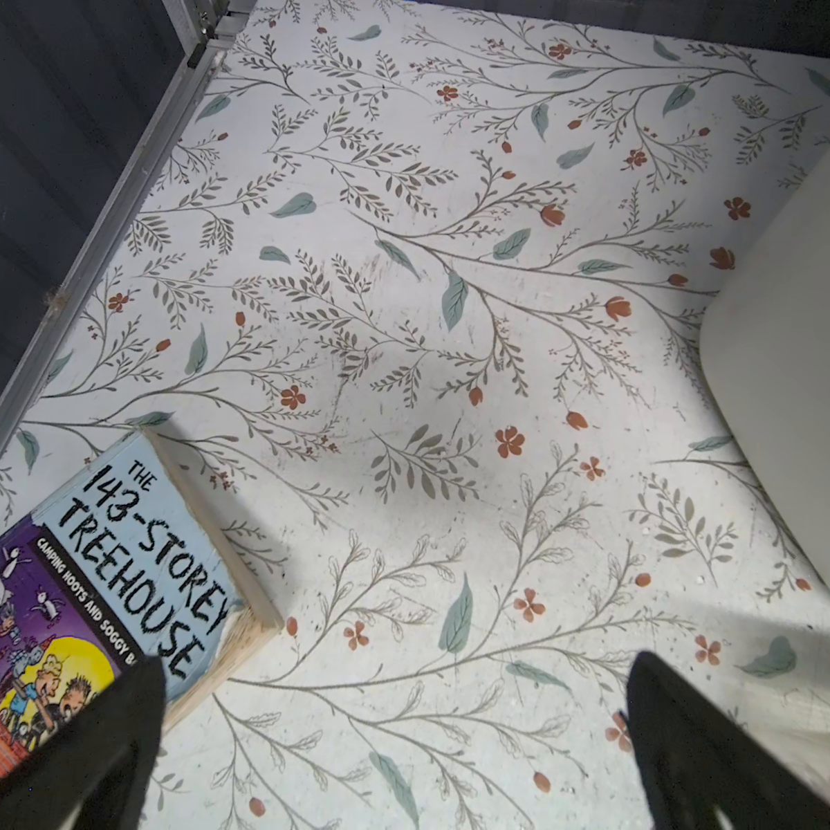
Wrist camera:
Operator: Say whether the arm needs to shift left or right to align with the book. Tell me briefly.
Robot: Left, judging by the image.
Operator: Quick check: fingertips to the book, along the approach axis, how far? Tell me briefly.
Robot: Close to 4.3 in.
